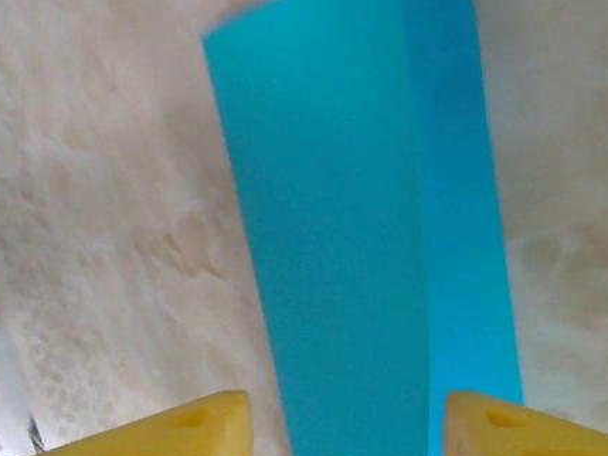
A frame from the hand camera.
Which is nearer to the camera, would you say: point (563, 115) or point (311, 276)?
[A] point (563, 115)
[B] point (311, 276)
Answer: [A]
Which is nearer to the camera, would you say: point (228, 30) or point (104, 247)?
[A] point (104, 247)
[B] point (228, 30)
Answer: [B]
Which is nearer to the camera, would you say: point (148, 282) or point (584, 434)?
[A] point (584, 434)
[B] point (148, 282)
Answer: [A]
Point (311, 276) to point (104, 247), how far?
[A] 34.7 cm
[B] 18.5 cm
[C] 65.3 cm
[D] 122.6 cm
Answer: [B]
Point (308, 167) — depth?
[A] 15.0 cm
[B] 56.4 cm
[C] 7.7 cm
[D] 29.1 cm
Answer: [A]
